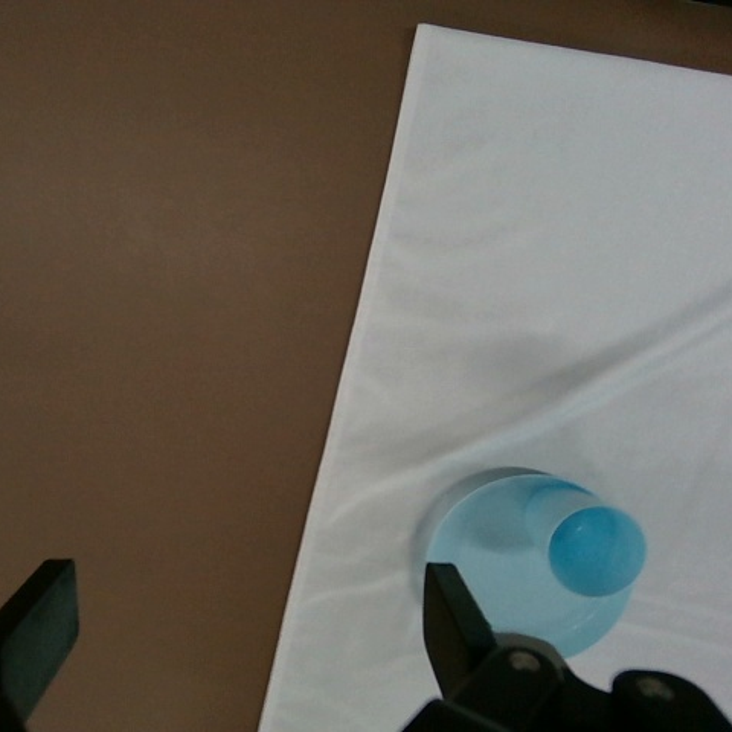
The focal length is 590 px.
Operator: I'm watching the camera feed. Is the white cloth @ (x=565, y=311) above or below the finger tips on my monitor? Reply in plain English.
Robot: In the photo, the white cloth @ (x=565, y=311) is above the finger tips.
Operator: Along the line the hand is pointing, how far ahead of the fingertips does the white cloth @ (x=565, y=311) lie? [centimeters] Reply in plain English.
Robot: Around 35.2 centimetres to go.
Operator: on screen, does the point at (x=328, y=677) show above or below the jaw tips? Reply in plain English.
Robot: The point at (x=328, y=677) appears below the jaw tips in the picture.
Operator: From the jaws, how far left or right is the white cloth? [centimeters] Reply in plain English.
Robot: It's 24.9 centimetres to the right.
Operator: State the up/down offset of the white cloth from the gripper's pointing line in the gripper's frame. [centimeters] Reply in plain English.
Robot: Just 8.4 centimetres up.
